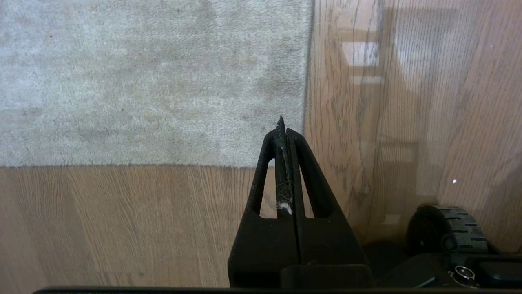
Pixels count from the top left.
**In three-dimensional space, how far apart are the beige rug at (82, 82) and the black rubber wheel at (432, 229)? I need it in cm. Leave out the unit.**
69.6

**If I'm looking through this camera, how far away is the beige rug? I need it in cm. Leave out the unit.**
47.1

